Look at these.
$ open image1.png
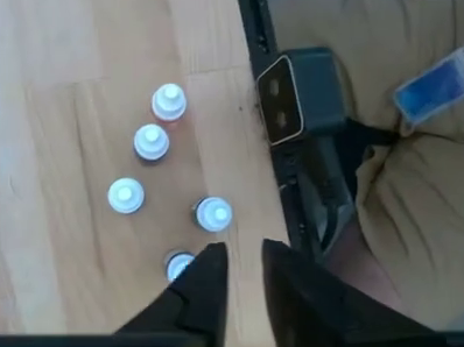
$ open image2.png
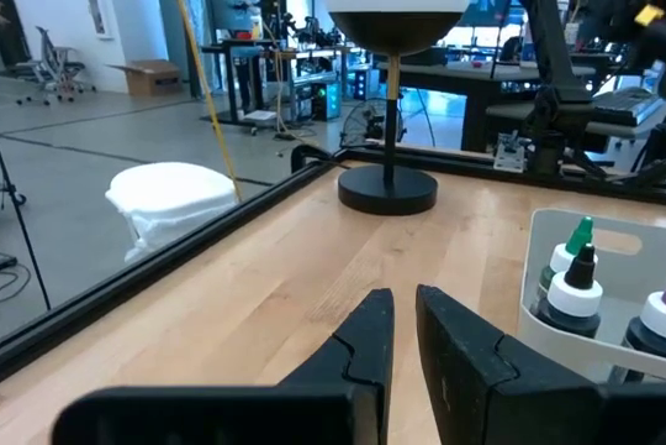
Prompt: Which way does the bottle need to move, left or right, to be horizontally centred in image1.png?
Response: right

